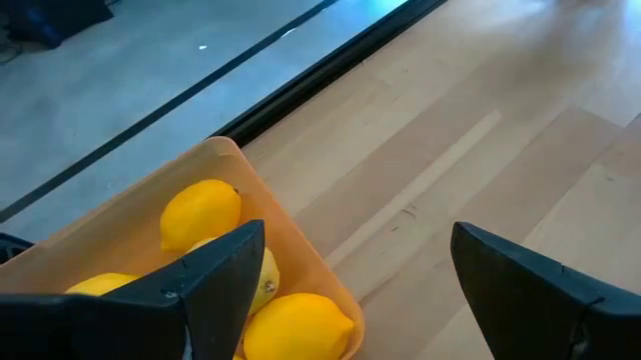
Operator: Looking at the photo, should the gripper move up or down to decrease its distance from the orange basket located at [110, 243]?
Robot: down
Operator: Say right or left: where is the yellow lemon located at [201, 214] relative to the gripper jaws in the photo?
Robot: left
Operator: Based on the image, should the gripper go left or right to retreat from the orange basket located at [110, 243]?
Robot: right
